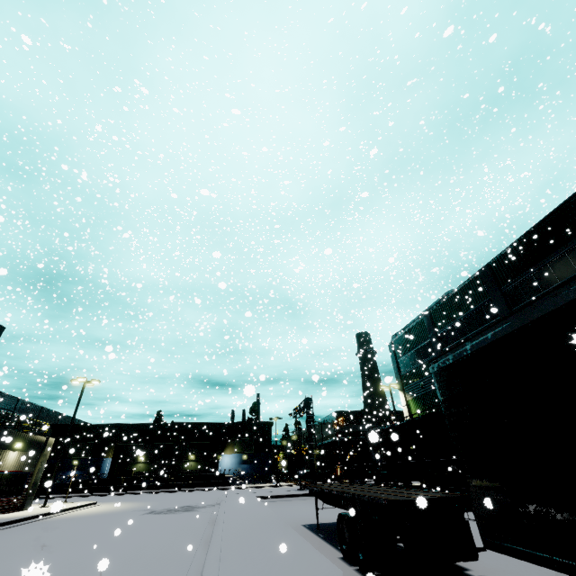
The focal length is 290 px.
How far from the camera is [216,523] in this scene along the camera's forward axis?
12109 millimetres

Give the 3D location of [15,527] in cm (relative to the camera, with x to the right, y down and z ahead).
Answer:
(-1458, 1284, 1542)

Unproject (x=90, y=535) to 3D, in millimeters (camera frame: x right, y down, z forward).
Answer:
(-8633, 10796, 12586)

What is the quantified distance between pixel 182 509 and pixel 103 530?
26.3 feet

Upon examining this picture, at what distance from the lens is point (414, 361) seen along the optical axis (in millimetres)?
31578

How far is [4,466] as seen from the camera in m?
19.8

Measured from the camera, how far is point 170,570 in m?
7.43

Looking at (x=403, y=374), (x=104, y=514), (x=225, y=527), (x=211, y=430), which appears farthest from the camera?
(x=211, y=430)

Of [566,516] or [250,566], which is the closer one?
[566,516]

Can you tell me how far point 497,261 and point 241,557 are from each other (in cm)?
2425

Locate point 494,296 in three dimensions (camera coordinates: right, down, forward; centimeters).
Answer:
(1562, 65, 2178)

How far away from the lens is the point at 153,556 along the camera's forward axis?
8758mm

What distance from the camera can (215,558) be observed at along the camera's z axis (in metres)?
7.07

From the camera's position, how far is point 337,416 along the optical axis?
53406 millimetres

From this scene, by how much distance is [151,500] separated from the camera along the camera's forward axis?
2870 cm

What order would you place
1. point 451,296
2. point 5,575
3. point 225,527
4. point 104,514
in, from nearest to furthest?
point 5,575, point 225,527, point 104,514, point 451,296

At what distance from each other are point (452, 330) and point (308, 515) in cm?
1916

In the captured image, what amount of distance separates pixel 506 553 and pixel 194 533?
12.4 meters

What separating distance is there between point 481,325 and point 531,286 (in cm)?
492

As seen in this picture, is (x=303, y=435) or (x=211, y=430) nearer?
(x=211, y=430)

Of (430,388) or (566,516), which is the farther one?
(430,388)

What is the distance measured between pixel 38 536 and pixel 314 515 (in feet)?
44.2

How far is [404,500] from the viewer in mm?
6648
